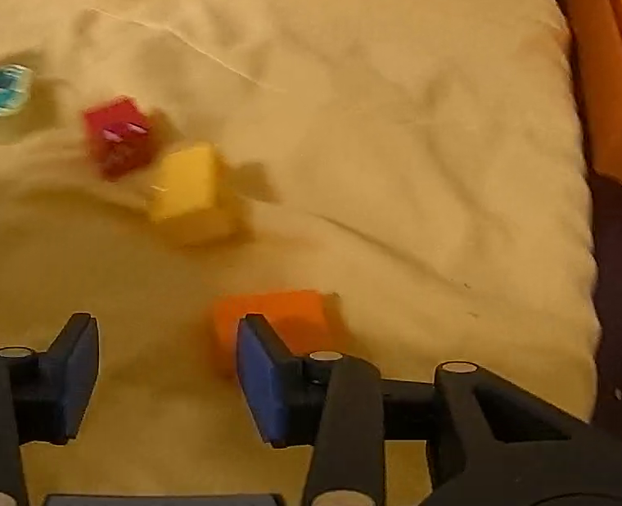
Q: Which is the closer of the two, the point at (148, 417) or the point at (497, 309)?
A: The point at (148, 417), by the look of it.
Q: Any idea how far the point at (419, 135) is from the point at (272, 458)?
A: Around 0.141 metres, point to point.
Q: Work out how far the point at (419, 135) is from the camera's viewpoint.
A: That's 0.243 metres.
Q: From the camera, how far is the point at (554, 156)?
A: I'd say 0.244 metres.
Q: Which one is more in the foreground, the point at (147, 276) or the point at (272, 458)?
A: Closer: the point at (272, 458)
